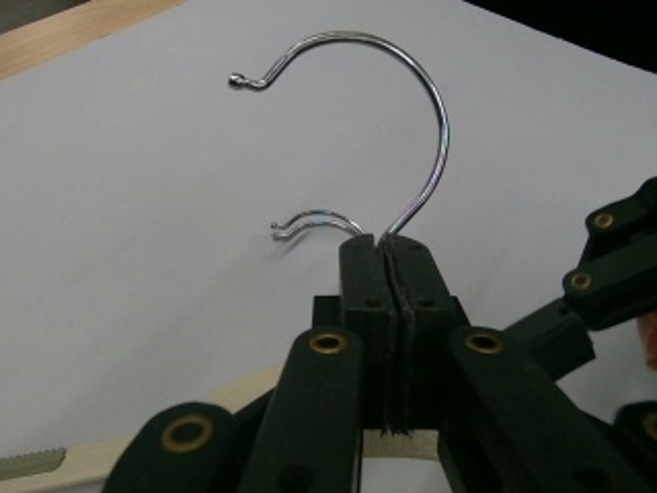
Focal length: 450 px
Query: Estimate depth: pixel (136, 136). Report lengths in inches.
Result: 11 inches
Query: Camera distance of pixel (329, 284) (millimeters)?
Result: 225 millimeters
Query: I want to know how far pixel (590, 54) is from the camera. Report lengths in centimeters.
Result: 38 centimeters
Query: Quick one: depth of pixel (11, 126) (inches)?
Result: 11 inches
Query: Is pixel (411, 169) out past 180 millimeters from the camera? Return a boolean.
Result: true
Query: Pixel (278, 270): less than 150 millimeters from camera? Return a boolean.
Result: false
